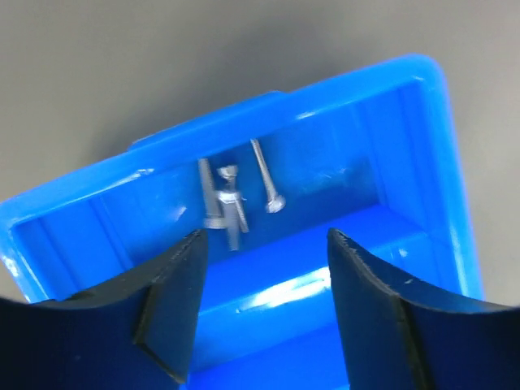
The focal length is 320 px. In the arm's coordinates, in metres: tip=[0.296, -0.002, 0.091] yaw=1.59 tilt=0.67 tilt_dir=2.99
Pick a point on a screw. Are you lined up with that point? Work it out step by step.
Screw: at (275, 205)
Where the gripper would land if it went straight down: (253, 202)
Error right in the picture: about 0.014 m
Error up in the picture: about -0.001 m
Picture right, in the arm's axes = (cos(yaw), sin(yaw)) = (cos(1.59), sin(1.59)) = (-0.019, 1.000)
Picture up, in the arm's axes = (-sin(yaw), cos(yaw)) = (-1.000, -0.019)
Move = error right * picture right + error up * picture up = 0.014 * (-0.019, 1.000) + (-0.001) * (-1.000, -0.019) = (0.001, 0.014) m
Goal = tip + move = (0.296, -0.002) + (0.001, 0.014) = (0.297, 0.012) m
Length of the move = sqrt(0.001^2 + 0.014^2) = 0.014 m
Lined up (within 0.02 m)? 0.014 < 0.02, so yes
